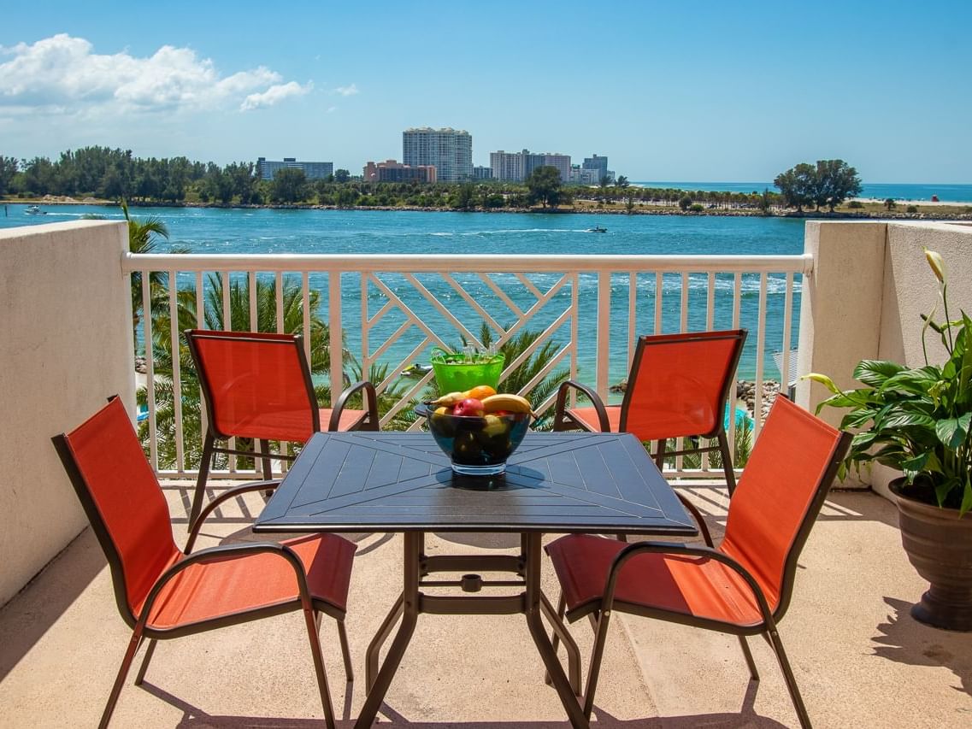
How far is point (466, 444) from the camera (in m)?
2.270
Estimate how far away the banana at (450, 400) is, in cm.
230.3
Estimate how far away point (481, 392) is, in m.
2.373
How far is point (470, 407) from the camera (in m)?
2.244
